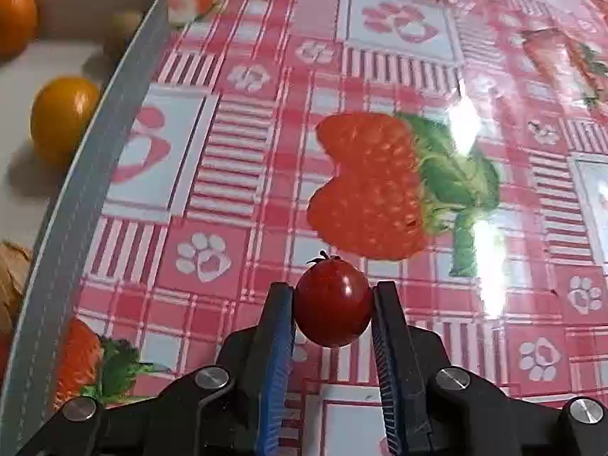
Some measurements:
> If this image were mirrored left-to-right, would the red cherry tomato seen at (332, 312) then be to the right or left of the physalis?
Left.
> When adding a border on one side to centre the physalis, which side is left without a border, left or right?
Right.
